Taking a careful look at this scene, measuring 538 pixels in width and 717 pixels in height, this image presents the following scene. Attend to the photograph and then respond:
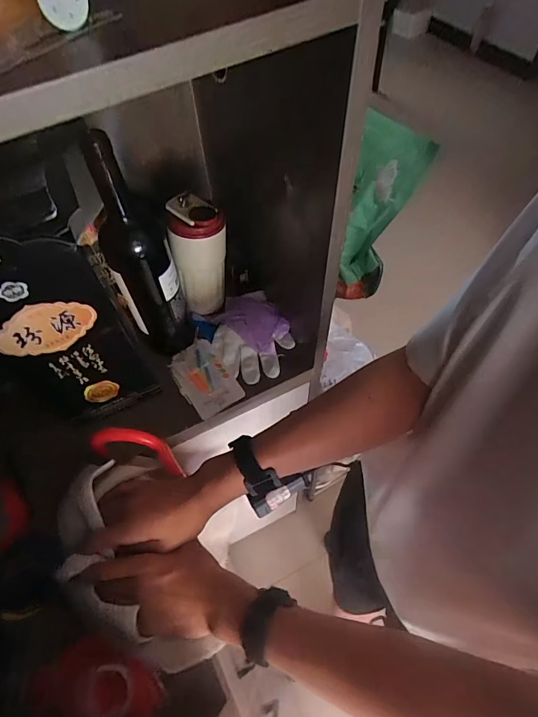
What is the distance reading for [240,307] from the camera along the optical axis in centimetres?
58.8

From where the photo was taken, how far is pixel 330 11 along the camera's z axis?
23.4cm

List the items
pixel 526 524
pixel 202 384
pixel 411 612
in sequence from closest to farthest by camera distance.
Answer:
pixel 526 524
pixel 411 612
pixel 202 384

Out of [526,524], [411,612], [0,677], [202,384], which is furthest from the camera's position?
[202,384]

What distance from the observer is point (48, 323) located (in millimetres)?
366

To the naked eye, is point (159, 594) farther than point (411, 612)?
No

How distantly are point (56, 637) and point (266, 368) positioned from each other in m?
0.398

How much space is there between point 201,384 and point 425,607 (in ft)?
1.223

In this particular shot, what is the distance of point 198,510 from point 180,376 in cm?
20.4

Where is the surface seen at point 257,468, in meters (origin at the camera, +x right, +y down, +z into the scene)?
(-0.013, 0.118, 0.403)

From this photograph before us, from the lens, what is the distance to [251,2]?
349mm

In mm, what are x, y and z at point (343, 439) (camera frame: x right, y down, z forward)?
(73, 82, 388)

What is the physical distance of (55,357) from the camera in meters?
0.405

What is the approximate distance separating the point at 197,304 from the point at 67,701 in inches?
18.91

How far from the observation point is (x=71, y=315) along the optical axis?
372mm

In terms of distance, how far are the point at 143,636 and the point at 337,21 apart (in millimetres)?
515

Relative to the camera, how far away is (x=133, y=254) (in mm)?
436

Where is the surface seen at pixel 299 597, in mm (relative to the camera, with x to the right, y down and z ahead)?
(101, 806, 1257)

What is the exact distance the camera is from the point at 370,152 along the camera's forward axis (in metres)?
0.346

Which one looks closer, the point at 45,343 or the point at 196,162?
the point at 45,343

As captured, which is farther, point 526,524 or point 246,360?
point 246,360

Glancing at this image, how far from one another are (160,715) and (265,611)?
5.76 inches

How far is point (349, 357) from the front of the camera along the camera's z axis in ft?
3.212
